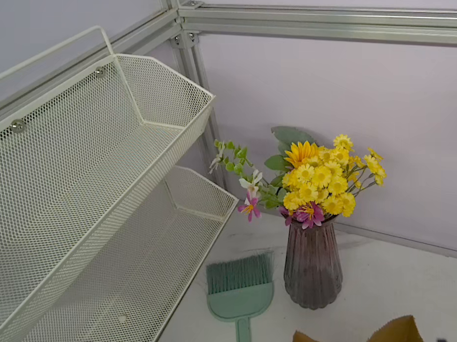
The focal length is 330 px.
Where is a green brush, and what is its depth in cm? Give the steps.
Position in the image: (240, 290)
Opposite edges: (211, 313), (265, 311)
Span in the image = sqrt((265 - 211)**2 + (313 - 311)**2) = 54 px
True span ~ 9.6 cm
Distance from the camera = focal length * true span / span in the image = 330 * 9.6 / 54 = 58.7 cm
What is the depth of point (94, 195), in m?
0.398
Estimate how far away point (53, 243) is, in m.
0.367
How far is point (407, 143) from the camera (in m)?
0.549
